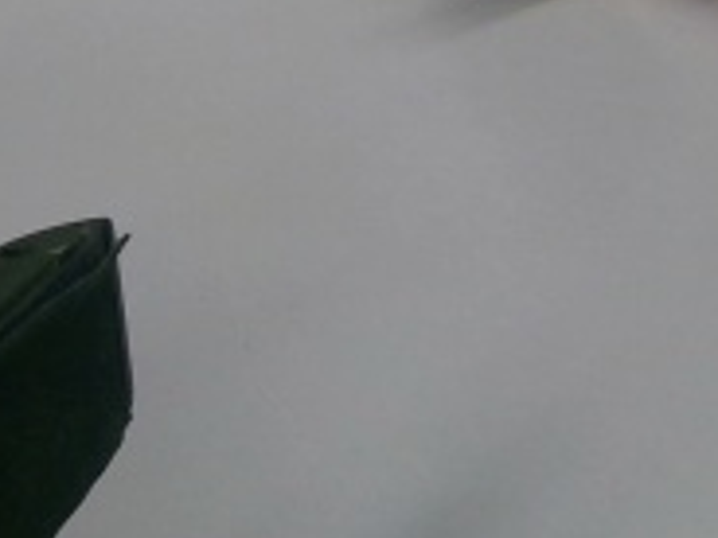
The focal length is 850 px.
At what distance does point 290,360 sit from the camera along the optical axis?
19.4 cm

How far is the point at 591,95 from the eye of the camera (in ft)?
0.912

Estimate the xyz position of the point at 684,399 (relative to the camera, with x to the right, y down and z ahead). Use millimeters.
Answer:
(74, 30, 190)

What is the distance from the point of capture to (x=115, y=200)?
229mm

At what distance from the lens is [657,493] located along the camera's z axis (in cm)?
17.3

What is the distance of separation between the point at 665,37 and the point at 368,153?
0.458ft

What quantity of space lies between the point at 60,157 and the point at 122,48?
0.059m

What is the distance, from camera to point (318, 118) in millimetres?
260

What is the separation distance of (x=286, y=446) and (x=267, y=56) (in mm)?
152

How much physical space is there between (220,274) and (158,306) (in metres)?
0.017

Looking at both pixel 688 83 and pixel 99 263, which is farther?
pixel 688 83

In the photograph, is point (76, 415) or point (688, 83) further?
point (688, 83)

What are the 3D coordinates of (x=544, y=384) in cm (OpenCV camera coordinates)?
(4.2, 2.6, 19.1)

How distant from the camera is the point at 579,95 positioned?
0.277 m

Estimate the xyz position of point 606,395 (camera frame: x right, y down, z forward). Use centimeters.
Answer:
(5.6, 2.9, 19.0)

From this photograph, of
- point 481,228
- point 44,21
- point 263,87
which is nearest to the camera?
point 481,228

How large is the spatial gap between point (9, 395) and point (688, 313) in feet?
0.582

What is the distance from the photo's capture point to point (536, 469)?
0.576 ft

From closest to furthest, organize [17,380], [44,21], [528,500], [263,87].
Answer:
[17,380], [528,500], [263,87], [44,21]

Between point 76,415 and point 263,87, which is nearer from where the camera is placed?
point 76,415

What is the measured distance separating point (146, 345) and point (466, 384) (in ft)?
0.235

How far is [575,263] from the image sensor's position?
8.65 inches

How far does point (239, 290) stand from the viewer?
0.208m
